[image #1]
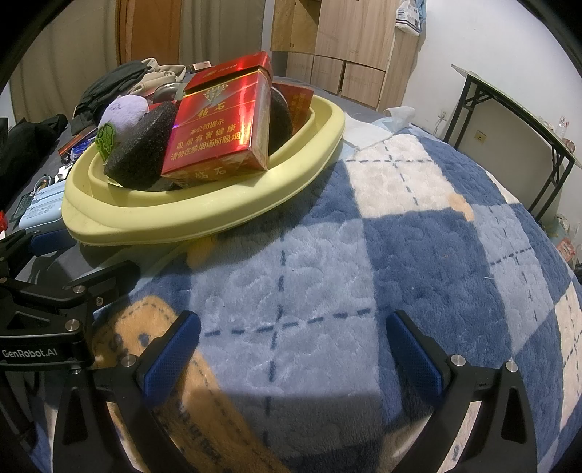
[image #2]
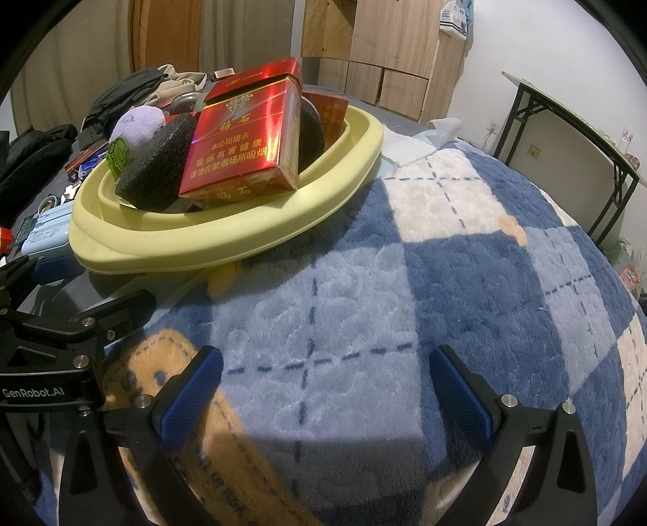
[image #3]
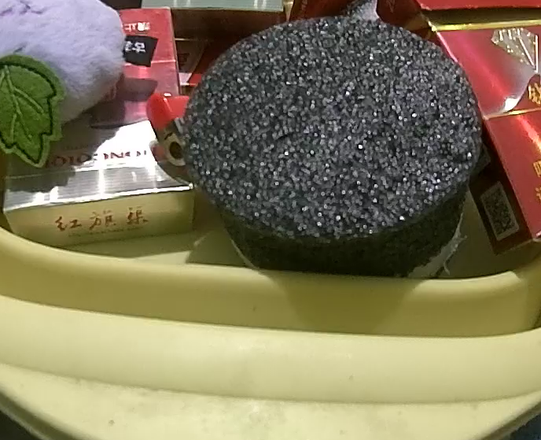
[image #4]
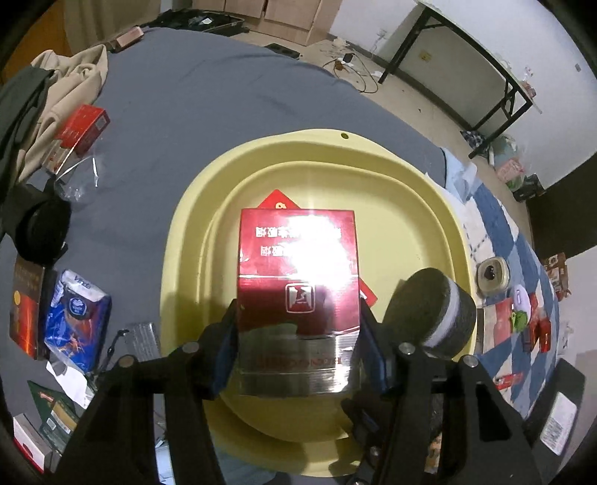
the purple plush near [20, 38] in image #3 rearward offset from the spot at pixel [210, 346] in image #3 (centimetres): 4.4
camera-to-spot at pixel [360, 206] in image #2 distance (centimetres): 21.2
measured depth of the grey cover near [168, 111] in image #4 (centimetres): 17.7
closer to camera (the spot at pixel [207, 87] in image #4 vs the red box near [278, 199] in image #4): red box near [278, 199] in image #4
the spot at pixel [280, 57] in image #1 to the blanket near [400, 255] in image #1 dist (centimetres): 265.2
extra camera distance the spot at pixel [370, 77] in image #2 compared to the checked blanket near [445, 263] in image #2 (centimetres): 138.4
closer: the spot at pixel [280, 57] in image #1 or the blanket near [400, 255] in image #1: blanket near [400, 255] in image #1
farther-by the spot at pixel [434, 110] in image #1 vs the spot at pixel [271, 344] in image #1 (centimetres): 141.0
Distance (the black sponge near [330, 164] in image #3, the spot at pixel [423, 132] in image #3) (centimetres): 2.4
